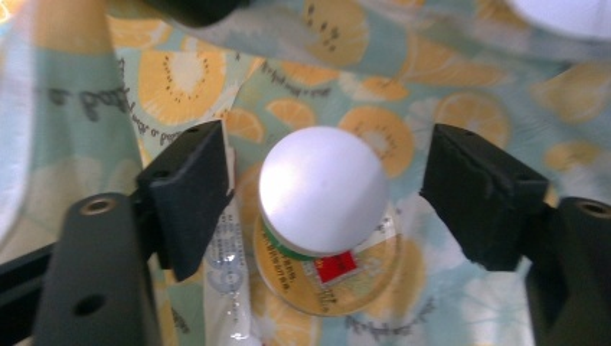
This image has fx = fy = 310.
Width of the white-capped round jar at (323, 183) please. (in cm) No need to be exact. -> 4
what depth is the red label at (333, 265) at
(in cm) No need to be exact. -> 14
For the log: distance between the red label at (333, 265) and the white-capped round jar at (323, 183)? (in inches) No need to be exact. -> 2
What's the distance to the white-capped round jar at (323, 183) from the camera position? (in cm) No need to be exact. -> 10
